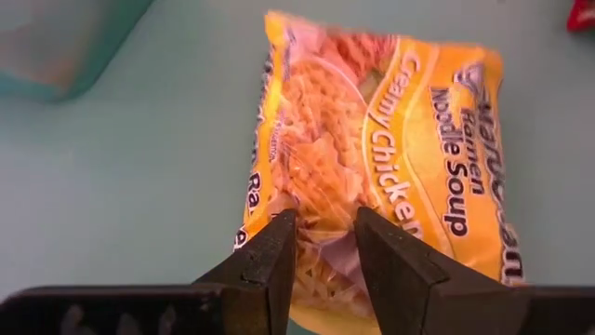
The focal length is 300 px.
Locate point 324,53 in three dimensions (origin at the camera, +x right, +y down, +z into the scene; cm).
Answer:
(1.0, -4.8, 12.4)

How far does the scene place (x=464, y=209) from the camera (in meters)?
0.103

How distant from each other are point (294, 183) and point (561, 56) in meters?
0.178

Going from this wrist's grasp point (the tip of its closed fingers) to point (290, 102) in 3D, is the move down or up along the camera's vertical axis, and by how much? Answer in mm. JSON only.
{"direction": "up", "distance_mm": 45}

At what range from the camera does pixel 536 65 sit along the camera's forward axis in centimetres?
16.5

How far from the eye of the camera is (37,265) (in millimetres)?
95

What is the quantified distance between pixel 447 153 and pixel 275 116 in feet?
0.213

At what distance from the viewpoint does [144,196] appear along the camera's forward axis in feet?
0.355

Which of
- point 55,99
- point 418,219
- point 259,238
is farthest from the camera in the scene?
point 55,99

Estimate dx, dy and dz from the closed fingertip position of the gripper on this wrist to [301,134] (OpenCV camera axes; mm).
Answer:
(-10, -32, 2)

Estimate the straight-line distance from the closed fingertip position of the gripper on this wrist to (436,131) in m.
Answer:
0.053

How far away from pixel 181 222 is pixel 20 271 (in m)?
0.050

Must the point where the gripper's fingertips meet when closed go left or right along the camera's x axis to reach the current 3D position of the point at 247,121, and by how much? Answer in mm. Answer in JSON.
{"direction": "left", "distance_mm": 33}

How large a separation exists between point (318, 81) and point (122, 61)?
9.6cm

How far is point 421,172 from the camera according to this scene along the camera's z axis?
10.7 centimetres

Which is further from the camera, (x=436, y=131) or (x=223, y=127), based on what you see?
(x=223, y=127)

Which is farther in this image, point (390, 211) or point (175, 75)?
point (175, 75)

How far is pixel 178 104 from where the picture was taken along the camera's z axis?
0.135 meters

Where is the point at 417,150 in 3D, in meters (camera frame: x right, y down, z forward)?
(0.043, -0.007, 0.110)

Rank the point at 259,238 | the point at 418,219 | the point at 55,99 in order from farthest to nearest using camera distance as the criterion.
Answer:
the point at 55,99 > the point at 418,219 > the point at 259,238

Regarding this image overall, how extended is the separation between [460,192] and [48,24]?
0.603 feet

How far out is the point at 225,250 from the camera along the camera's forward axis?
0.348 ft

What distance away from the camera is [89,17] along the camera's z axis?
149mm

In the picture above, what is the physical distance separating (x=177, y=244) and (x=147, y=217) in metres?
0.014

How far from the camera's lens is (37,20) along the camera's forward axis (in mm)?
127

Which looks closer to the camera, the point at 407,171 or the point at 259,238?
the point at 259,238

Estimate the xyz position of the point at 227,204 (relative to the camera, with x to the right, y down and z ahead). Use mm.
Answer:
(-27, 13, 113)
